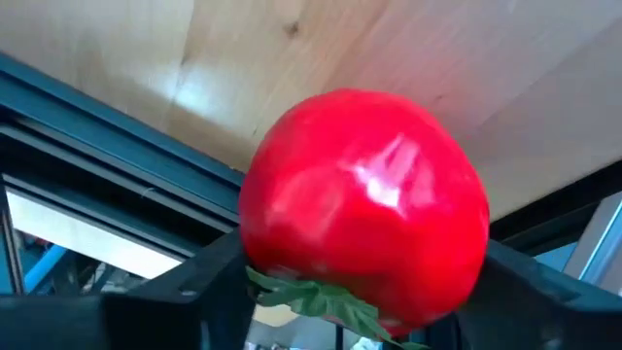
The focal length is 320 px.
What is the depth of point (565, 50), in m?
0.09
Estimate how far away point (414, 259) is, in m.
0.07
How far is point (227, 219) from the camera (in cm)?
16.0
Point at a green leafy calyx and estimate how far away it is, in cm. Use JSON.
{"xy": [321, 301], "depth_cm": 7.2}
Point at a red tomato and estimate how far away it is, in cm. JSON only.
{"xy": [364, 204], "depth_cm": 6.6}
